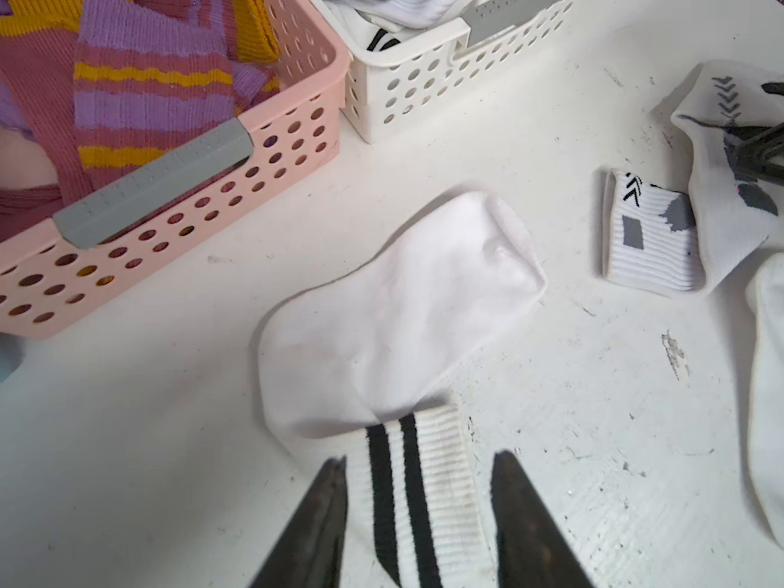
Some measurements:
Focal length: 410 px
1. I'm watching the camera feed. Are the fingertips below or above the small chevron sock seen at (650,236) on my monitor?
Below.
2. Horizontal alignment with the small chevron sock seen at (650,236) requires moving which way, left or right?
Right.
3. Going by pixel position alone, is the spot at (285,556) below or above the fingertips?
Below.
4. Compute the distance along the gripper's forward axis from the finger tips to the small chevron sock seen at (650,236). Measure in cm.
17.9 cm.
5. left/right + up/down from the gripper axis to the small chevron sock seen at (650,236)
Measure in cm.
Right 15.5 cm; down 3.3 cm.
